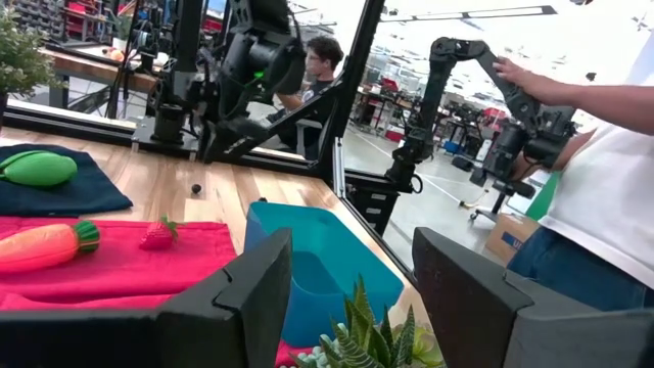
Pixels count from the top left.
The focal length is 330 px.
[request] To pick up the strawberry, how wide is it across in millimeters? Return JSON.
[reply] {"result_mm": 34}
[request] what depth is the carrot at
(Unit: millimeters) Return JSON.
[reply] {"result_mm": 303}
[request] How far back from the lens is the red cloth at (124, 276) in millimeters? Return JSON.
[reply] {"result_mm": 327}
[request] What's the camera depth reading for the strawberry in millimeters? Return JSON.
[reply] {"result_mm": 388}
